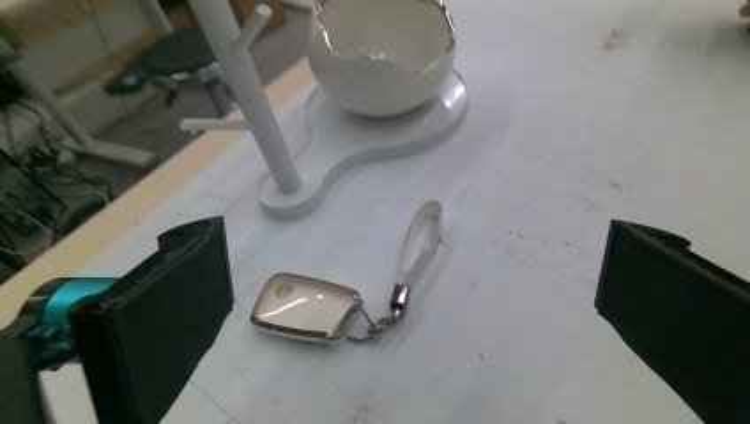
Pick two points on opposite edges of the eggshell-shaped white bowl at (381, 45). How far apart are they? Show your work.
Physical span: about 12.5 cm
Edge pixels: (308, 58), (453, 58)
Span in pixels = 453 - 308 = 145 px
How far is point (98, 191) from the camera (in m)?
1.429
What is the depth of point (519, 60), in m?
0.439
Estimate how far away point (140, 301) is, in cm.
5.9
